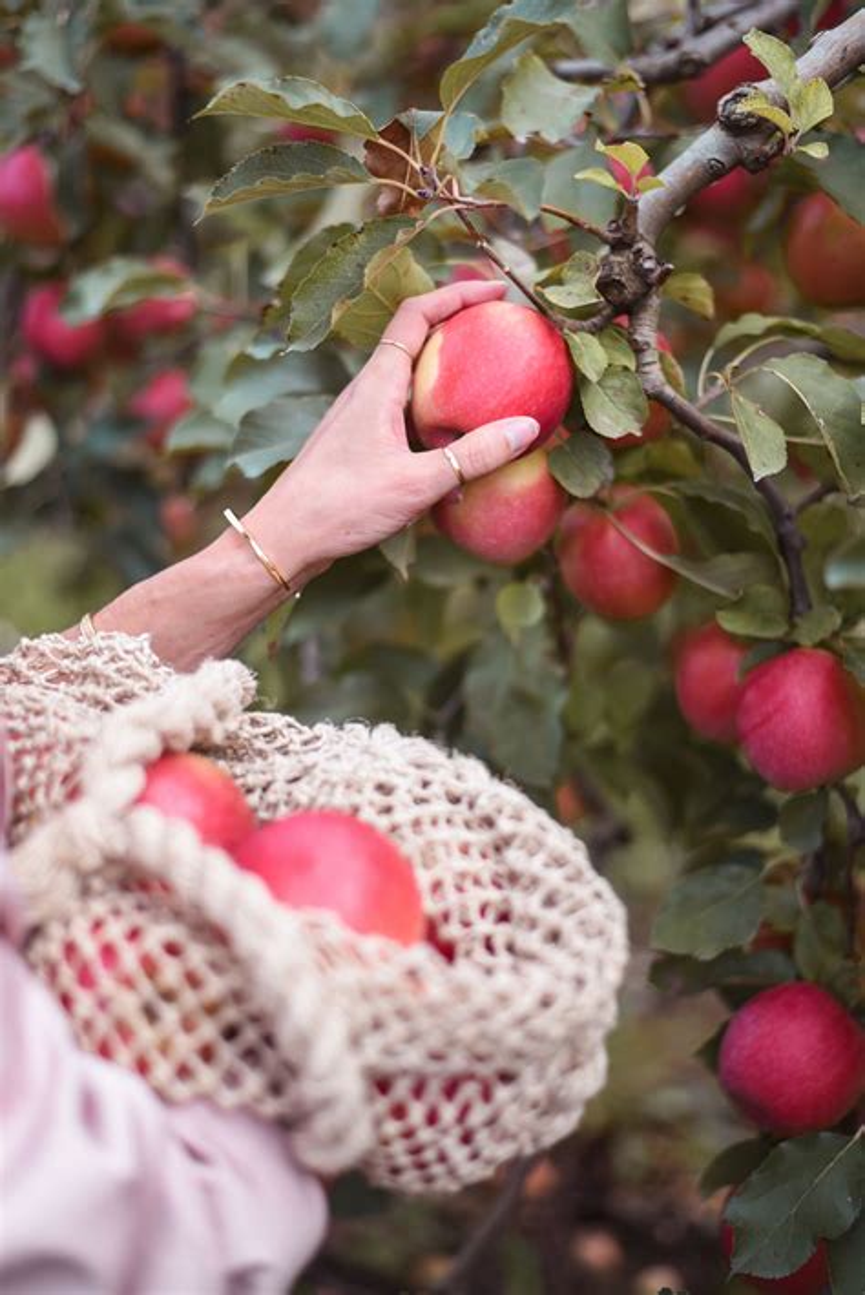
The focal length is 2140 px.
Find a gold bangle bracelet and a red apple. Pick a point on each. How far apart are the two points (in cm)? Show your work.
Gold bangle bracelet: pixel (260, 553), depth ≈ 104.7 cm
Red apple: pixel (338, 872), depth ≈ 83.5 cm
Difference across the image ≈ 14.2 cm
Depth difference = 104.7 - 83.5 = 21.2 cm
Distance = √(difference across the image² + depth difference²) = √(14.2² + 21.2²) = 25.5 cm
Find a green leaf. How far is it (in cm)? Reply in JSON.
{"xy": [291, 104], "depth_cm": 100.1}
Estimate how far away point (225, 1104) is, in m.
0.802
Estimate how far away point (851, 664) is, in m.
1.077
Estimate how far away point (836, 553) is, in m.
1.220
